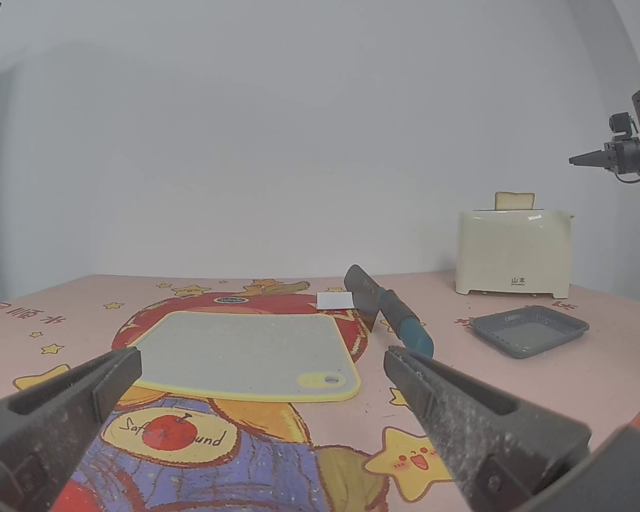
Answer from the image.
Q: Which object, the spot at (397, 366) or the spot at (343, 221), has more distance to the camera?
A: spot at (343, 221)
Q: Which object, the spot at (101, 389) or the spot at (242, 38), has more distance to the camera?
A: spot at (242, 38)
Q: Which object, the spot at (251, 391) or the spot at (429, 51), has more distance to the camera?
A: spot at (429, 51)
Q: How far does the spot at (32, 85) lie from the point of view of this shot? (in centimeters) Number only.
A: 42.3
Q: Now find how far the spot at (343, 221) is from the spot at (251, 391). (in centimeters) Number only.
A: 50.3
